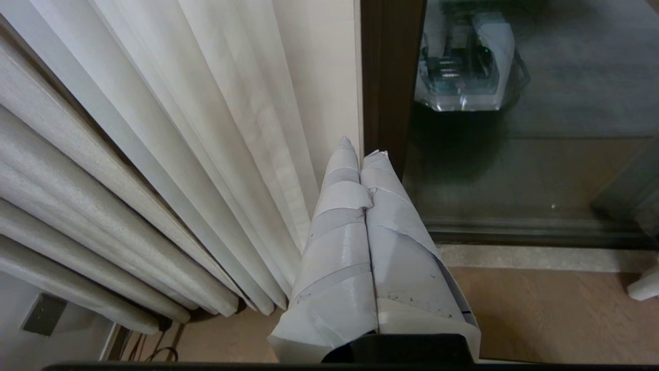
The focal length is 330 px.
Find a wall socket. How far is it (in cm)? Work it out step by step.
Pixel: (44, 314)
Endpoints: (32, 309), (58, 322)
Size in the image = sqrt((58 - 32)^2 + (322 - 309)^2) = 29 px
Real size: about 7.8 cm
Distance from the camera = focal length * real size / size in the image = 330 * 7.8 / 29 = 88.8 cm
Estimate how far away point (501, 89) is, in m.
0.670
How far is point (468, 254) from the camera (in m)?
1.078
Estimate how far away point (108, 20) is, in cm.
27.4
